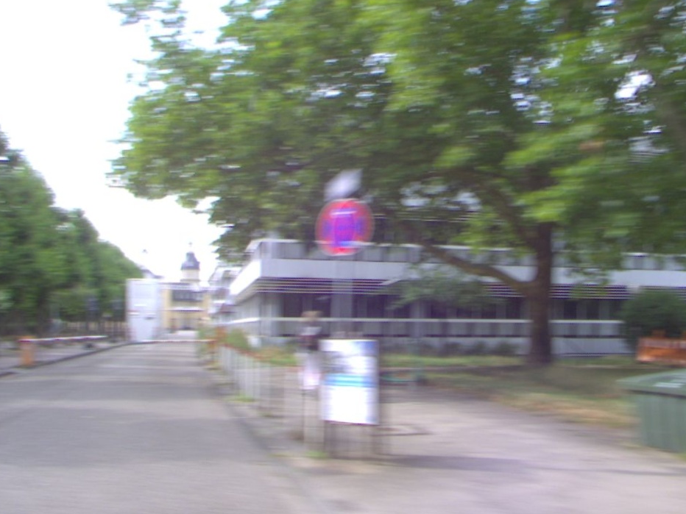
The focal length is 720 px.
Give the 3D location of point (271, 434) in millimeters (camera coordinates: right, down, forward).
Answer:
(-940, 2268, 9494)

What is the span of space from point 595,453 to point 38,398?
461 inches

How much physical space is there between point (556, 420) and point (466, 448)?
9.84 ft

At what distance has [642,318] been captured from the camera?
3426 centimetres

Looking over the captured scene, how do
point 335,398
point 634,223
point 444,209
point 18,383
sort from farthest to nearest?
point 444,209 → point 18,383 → point 335,398 → point 634,223

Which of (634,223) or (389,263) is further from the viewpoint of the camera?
(389,263)

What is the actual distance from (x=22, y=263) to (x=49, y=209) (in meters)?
9.24

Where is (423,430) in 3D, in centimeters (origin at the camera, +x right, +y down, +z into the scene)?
(112, 232, 985)

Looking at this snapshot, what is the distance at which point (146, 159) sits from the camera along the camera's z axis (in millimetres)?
16335

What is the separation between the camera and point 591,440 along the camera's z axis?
8.75 metres

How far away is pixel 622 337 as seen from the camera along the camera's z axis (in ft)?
116

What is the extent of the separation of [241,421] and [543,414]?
4.84 m

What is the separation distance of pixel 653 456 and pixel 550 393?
6213mm

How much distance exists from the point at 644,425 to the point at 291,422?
499 cm

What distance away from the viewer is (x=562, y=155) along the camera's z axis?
8930 millimetres

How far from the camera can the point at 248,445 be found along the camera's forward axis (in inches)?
359

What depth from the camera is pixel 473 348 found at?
36.4 m

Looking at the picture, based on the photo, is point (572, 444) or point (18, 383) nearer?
point (572, 444)

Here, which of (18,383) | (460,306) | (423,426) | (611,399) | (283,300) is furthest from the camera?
(283,300)

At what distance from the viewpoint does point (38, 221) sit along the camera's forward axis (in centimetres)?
3485

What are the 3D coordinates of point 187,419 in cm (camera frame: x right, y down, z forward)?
(-251, 255, 1172)

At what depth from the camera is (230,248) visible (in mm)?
25504

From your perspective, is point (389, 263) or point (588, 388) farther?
point (389, 263)
